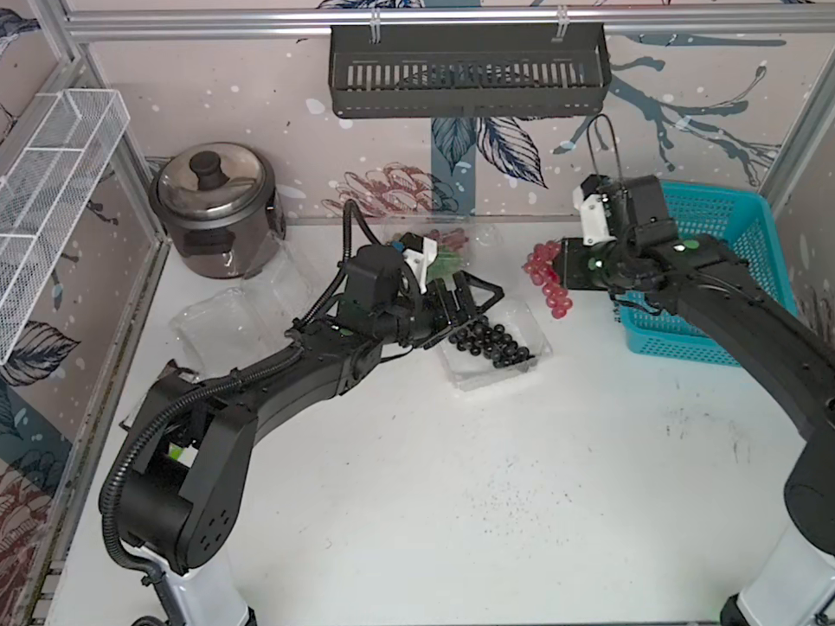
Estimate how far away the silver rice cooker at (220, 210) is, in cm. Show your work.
True size: about 18.9 cm
Edge pixels: (163, 225), (278, 194)
Size in pixels = sqrt((278 - 163)^2 + (225 - 194)^2) = 119 px
Focal length: about 630 px
Distance = focal length * true size / size in pixels = 630 * 18.9 / 119 = 100.1 cm
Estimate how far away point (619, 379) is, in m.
1.009
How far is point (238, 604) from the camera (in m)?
0.646
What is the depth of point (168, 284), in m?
1.155
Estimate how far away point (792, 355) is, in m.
0.522
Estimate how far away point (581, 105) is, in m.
0.933
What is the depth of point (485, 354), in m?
1.017
